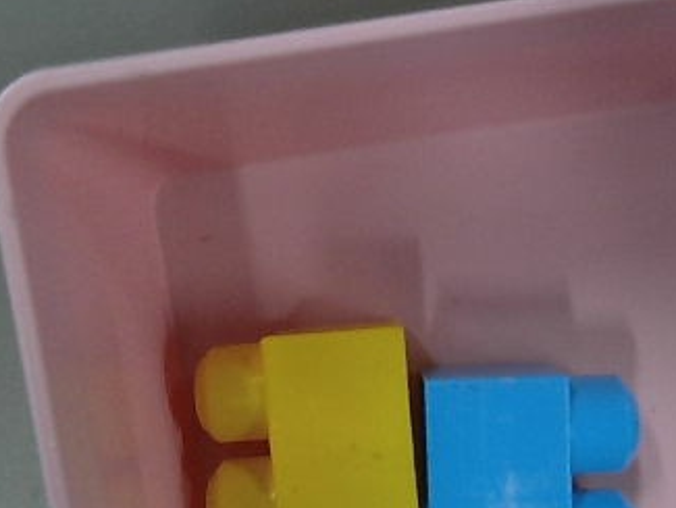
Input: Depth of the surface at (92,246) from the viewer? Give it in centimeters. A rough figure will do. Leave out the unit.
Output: 22
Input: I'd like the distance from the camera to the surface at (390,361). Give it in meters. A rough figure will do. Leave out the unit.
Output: 0.25
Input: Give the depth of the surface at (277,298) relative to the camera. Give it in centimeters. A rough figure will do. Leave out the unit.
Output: 28
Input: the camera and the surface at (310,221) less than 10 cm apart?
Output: Nope
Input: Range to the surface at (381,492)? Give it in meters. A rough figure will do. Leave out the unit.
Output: 0.25
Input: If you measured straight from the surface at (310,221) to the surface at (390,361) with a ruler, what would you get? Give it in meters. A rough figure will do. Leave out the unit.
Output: 0.06
